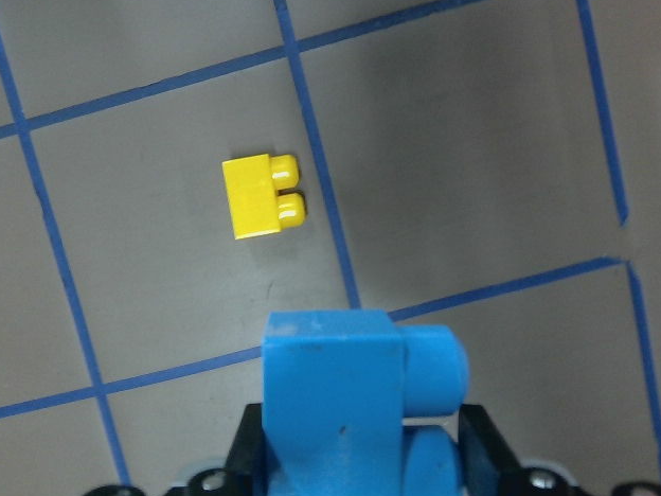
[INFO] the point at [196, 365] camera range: 17.3 in
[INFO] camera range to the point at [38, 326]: 17.2 in
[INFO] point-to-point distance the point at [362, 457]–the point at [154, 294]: 13.5 in
